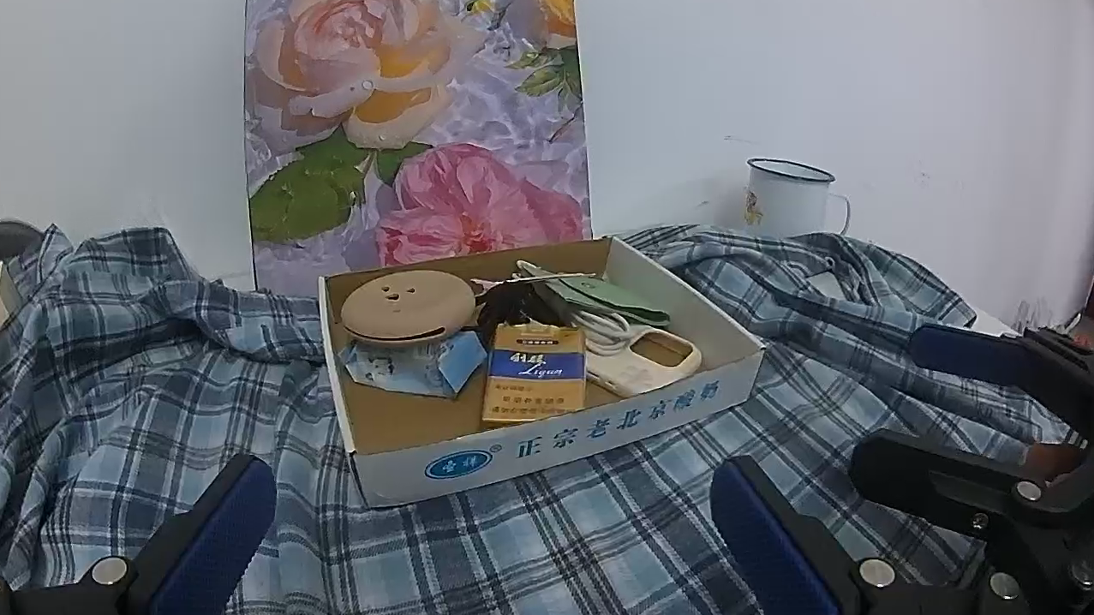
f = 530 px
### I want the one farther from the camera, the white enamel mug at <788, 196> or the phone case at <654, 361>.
The white enamel mug

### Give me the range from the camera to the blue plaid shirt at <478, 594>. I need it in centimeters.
19.1 centimeters

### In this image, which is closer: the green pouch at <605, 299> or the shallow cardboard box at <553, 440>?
The shallow cardboard box

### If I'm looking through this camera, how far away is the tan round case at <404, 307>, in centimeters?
32.4 centimeters

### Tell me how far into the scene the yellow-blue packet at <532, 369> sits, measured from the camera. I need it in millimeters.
304 millimeters

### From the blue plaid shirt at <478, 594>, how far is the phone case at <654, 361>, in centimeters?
18.5 centimeters

